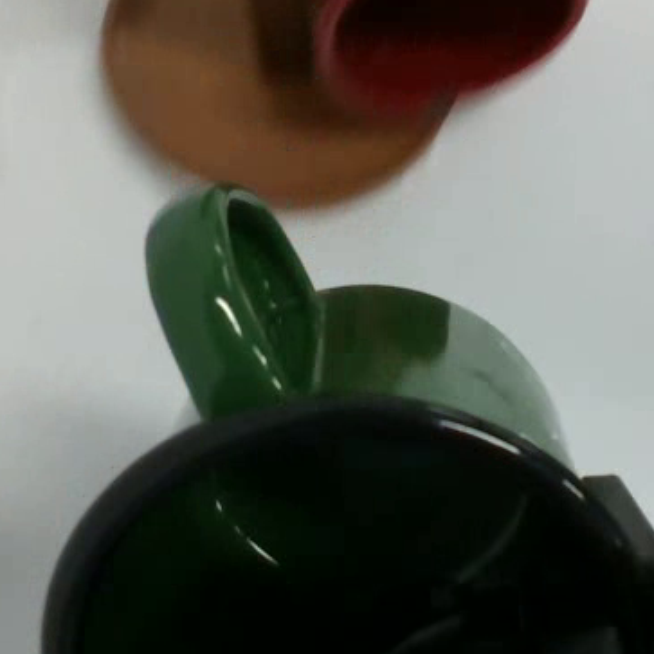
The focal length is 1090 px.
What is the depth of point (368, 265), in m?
0.451
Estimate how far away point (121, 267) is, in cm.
44.6
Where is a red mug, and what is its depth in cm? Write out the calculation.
Position in the image: (404, 45)
Opposite edges: (314, 47), (555, 47)
Span in the image = 555 - 314 = 241 px
True span ≈ 9.1 cm
Depth = focal length × true span / span in the image = 1090 × 9.1 / 241 = 41.2 cm
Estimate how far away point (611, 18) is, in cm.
48.2
